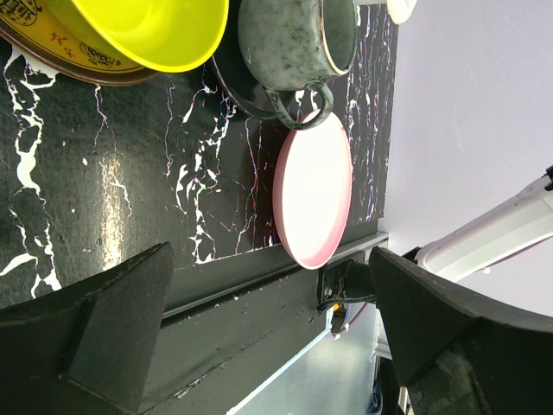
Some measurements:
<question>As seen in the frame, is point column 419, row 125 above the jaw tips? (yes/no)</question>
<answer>Yes.</answer>
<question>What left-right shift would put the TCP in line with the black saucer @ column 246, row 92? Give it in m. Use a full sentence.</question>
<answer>The TCP must translate sideways to align with the black saucer @ column 246, row 92, by 0.028 m left.</answer>
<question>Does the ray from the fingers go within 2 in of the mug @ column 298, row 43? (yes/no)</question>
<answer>Yes</answer>
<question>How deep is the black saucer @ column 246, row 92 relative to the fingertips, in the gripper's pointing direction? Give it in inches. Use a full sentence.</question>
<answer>The axial distance from the jaws to the black saucer @ column 246, row 92 is 7.8 in.</answer>
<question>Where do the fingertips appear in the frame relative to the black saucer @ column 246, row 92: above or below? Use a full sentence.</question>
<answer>In the frame, the fingertips are below the black saucer @ column 246, row 92.</answer>
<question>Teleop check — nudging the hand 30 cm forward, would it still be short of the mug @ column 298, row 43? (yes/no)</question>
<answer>No</answer>
